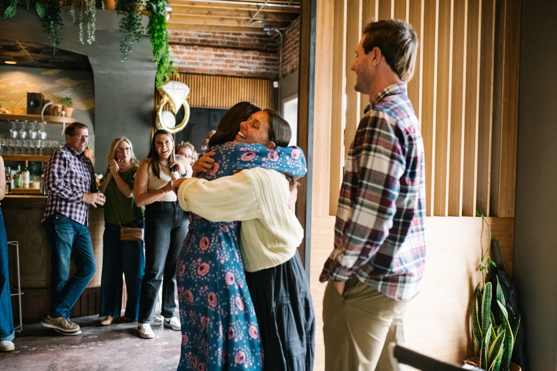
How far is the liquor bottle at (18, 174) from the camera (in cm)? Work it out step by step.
Endpoints: (18, 164), (20, 188)
Physical size ~ 37.8 cm
Size in pixels = sqrt((20 - 18)**2 + (188 - 164)**2) = 24 px
Focal length ~ 470 px
Distance from the camera = focal length * physical size / size in pixels = 470 * 37.8 / 24 = 740.2 cm
